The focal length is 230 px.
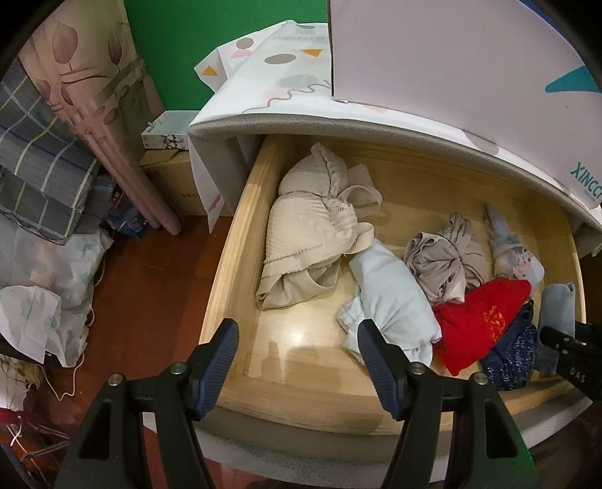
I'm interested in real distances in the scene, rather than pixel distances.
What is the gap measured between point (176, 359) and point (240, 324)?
0.474 m

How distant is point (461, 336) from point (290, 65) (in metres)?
0.280

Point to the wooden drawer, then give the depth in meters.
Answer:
(233,271), 0.161 meters

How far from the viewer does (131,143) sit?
16.25 inches

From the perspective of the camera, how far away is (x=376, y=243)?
205 mm

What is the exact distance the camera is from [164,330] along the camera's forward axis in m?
0.540

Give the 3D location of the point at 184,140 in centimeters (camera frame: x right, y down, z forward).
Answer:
(-27.1, -28.4, 45.8)

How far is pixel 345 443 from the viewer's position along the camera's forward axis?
0.098 m

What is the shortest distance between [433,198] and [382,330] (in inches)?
7.63

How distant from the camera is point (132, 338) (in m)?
0.534

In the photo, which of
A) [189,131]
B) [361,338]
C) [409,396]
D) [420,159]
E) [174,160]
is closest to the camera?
[409,396]

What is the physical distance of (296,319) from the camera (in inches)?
8.51

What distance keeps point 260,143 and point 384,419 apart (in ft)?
0.855

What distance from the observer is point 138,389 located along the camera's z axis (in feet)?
0.198

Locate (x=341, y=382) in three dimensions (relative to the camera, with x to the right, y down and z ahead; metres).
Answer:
(0.041, 0.115, 0.190)

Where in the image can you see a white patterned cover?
(412,120)

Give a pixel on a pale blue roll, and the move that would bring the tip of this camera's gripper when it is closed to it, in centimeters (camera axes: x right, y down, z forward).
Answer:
[391, 297], offset (7.6, -0.3, 4.3)

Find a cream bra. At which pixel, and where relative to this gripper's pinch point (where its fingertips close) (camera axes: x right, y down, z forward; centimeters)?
[312,230], offset (1.3, -5.8, 5.4)

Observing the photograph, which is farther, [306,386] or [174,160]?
[174,160]

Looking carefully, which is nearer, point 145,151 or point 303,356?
point 303,356

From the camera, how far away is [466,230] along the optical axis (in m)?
0.191
